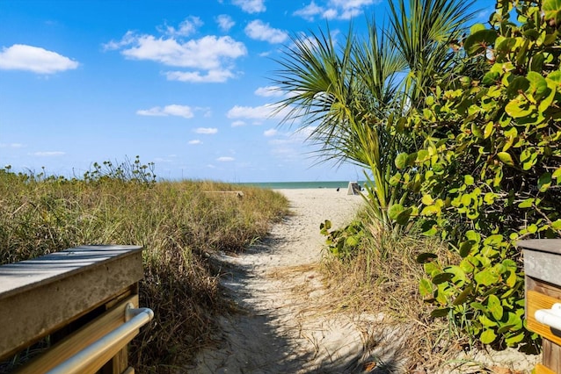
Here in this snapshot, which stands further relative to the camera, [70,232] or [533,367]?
[70,232]

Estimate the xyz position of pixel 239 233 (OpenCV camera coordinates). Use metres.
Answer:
(-0.72, 0.83, 6.99)

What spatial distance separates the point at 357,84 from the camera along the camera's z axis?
16.2 ft

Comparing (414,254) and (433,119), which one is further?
(414,254)

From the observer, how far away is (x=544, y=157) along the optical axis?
2.29 m

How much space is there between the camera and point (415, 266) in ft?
12.1

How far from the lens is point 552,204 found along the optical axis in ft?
8.32

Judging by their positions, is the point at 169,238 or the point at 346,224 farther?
the point at 346,224

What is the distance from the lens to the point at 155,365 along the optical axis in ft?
8.37

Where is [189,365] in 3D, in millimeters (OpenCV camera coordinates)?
(-639, 1256, 2794)

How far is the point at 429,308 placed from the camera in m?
3.22

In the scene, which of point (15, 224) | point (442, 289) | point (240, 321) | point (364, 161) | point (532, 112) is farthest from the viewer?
point (364, 161)

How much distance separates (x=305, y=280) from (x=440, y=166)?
2779 mm

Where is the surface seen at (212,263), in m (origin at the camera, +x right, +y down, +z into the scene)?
(-0.86, 0.97, 5.03)

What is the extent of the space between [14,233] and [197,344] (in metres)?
1.51

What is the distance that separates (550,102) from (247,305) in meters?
3.30

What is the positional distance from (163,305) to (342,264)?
2.23 meters

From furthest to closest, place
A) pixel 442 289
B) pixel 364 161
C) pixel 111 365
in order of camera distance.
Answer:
pixel 364 161
pixel 442 289
pixel 111 365

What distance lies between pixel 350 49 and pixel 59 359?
4.66 meters

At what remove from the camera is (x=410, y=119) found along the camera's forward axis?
3169 mm

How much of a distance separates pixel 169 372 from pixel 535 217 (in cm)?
273

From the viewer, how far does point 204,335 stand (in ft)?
10.3

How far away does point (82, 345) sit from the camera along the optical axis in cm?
102
